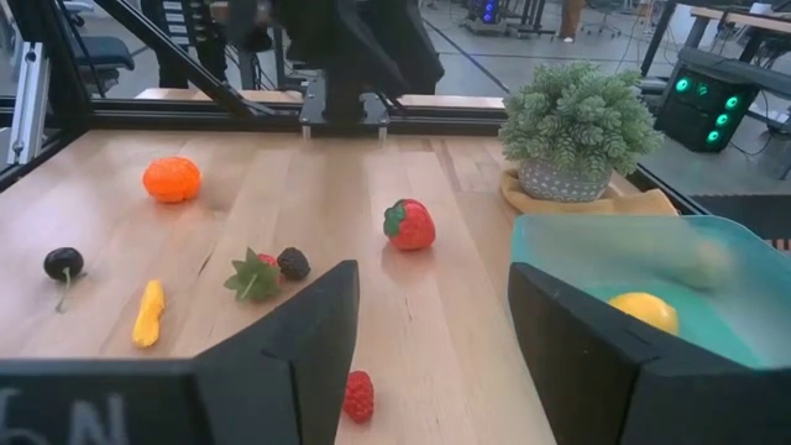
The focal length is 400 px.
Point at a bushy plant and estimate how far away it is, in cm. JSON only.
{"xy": [577, 125], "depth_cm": 36.3}
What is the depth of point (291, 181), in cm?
45.9
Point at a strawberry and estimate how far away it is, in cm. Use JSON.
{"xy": [410, 233], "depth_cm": 35.0}
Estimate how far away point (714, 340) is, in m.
0.300
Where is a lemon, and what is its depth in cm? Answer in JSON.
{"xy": [640, 304], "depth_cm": 26.7}
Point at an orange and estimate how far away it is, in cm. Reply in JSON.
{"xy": [171, 177], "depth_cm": 39.3}
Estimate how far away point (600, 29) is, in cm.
494.8
